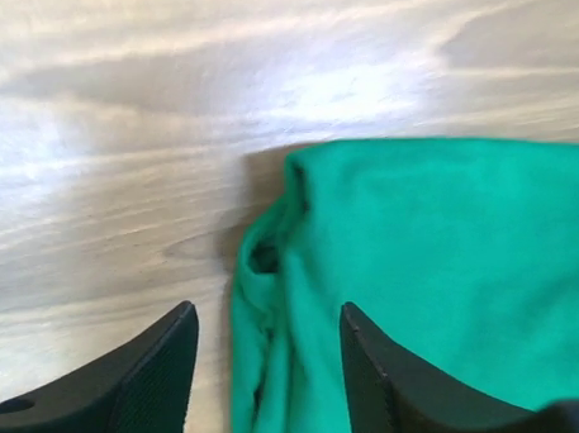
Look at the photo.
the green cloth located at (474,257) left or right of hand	right
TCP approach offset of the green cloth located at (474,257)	0.078 m
